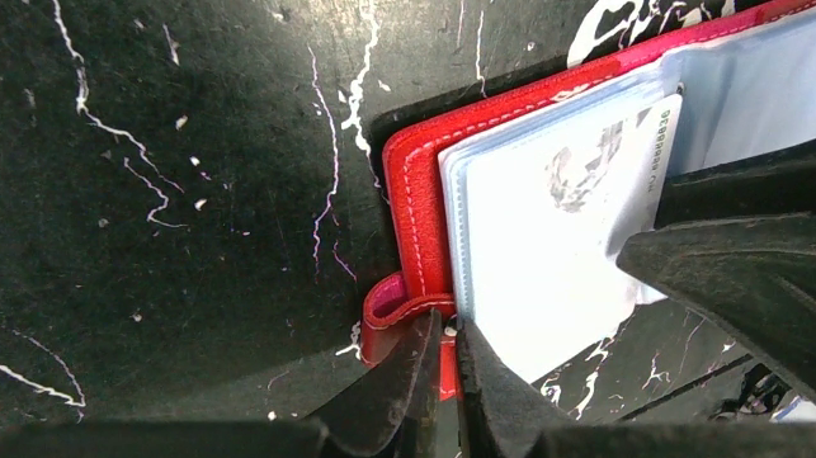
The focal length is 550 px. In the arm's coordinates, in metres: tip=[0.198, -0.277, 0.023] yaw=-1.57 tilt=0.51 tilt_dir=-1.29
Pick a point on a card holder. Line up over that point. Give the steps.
Card holder: pixel (718, 57)
Spot straight below the gripper: (433, 305)
Error right in the image ≈ 0.074 m
Error up in the image ≈ 0.061 m
Image right, in the arm's axes = (cos(yaw), sin(yaw)) = (cos(-1.57), sin(-1.57)) = (0.001, -1.000)
Image up, in the arm's axes = (-sin(yaw), cos(yaw)) = (1.000, 0.001)
Move = error right * image right + error up * image up = 0.074 * (0.001, -1.000) + 0.061 * (1.000, 0.001) = (0.061, -0.074) m
Target = tip + move = (0.198, -0.277) + (0.061, -0.074) = (0.259, -0.351) m
Distance to move = sqrt(0.061^2 + (-0.074)^2) = 0.096 m
Lined up before moving (within 0.02 m)? 0.096 >= 0.02, so no
